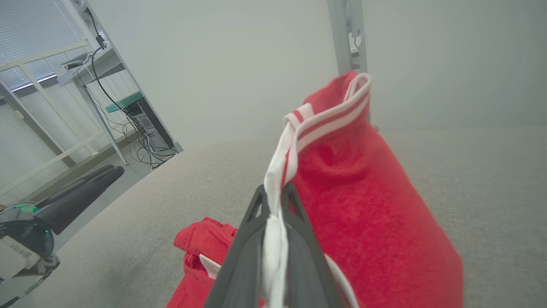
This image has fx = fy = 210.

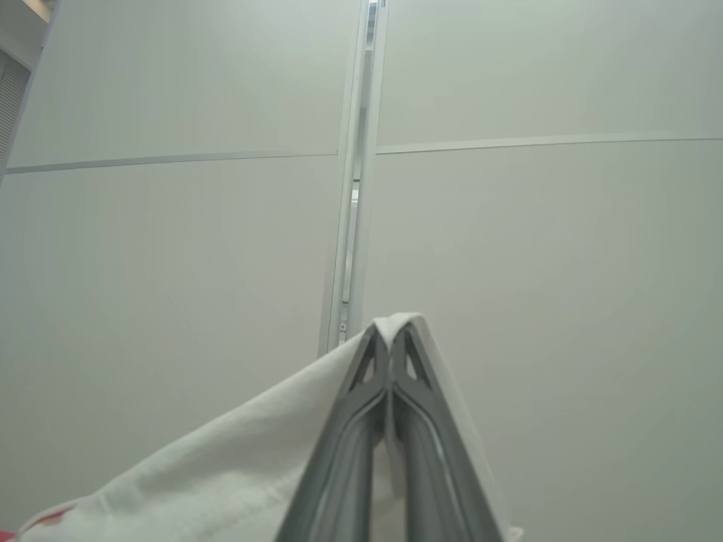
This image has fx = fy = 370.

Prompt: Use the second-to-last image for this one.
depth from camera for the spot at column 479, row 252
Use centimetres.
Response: 16.8 cm

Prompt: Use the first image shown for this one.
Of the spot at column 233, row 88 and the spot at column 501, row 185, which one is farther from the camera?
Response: The spot at column 233, row 88

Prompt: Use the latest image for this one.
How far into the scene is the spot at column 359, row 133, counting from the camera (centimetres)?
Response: 89.5 cm

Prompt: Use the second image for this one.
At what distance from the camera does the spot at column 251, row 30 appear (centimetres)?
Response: 110.1 cm

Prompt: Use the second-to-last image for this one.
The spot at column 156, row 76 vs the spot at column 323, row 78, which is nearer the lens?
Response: The spot at column 323, row 78

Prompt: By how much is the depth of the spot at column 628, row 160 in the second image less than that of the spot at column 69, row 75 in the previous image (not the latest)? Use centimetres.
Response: 48.1 cm

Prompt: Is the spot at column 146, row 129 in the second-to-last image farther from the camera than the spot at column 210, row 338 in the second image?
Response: Yes

